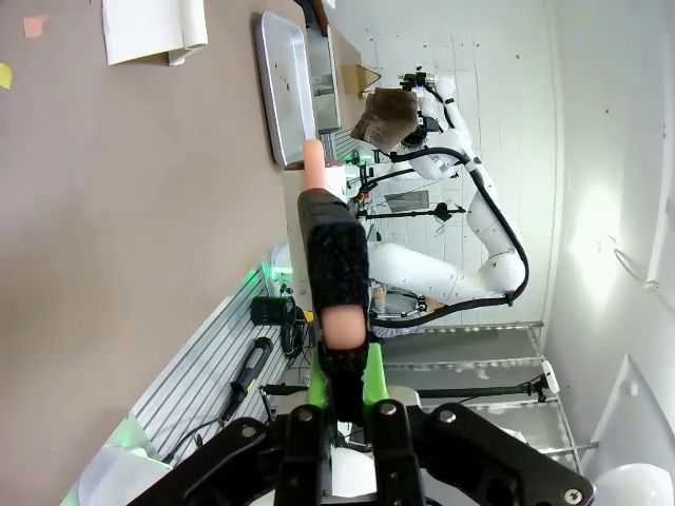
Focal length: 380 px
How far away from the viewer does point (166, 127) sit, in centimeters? 41.7 centimeters.
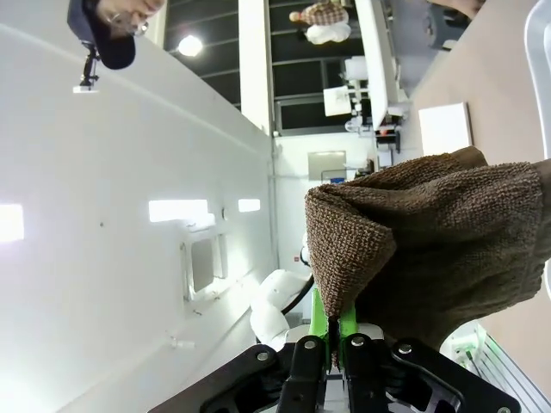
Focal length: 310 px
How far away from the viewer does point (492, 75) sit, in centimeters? 39.8 centimeters.
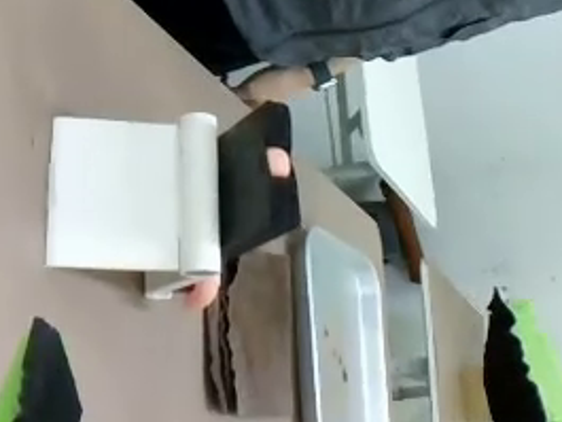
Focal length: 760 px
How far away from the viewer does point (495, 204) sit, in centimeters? 427.9 centimeters.
